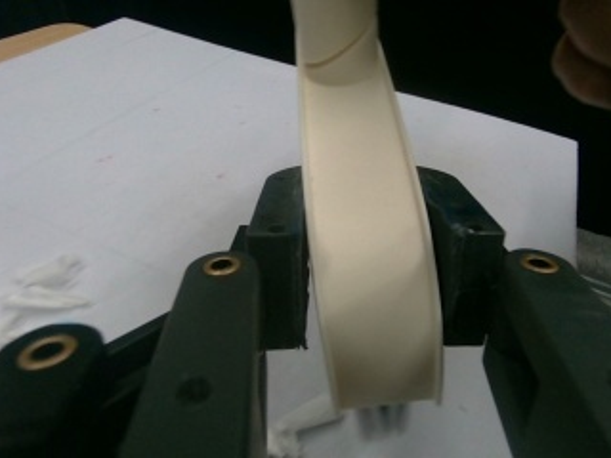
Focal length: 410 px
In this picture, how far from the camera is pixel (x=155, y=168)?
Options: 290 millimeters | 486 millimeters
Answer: 290 millimeters
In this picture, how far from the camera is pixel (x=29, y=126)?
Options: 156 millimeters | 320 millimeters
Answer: 320 millimeters
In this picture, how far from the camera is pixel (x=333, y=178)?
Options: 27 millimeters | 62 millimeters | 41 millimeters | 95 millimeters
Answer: 95 millimeters
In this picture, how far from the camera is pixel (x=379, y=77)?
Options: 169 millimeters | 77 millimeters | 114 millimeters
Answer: 114 millimeters
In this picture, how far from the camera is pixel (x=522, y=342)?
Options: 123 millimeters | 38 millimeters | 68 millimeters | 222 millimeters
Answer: 68 millimeters
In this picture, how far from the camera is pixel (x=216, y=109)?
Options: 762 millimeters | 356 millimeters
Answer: 356 millimeters
